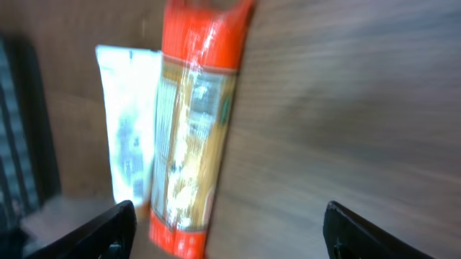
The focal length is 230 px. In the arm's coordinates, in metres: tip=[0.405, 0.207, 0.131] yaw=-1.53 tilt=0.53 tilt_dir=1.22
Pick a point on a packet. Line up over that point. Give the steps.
Packet: pixel (204, 32)
Spot straight below the gripper: (300, 137)
Gap right in the image ~ -0.077 m
Gap up in the image ~ 0.089 m
Image right, in the arm's axes = (cos(yaw), sin(yaw)) = (cos(-1.53), sin(-1.53)) = (0.041, -0.999)
Image up, in the arm's axes = (-sin(yaw), cos(yaw)) = (0.999, 0.041)
Move = gap right * image right + gap up * image up = -0.077 * (0.041, -0.999) + 0.089 * (0.999, 0.041) = (0.086, 0.081) m
Target = tip + move = (0.405, 0.207) + (0.086, 0.081) = (0.491, 0.288) m
Distance to move = sqrt(0.086**2 + 0.081**2) = 0.118 m
Lined up to begin with (within 0.02 m)? 0.118 >= 0.02, so no
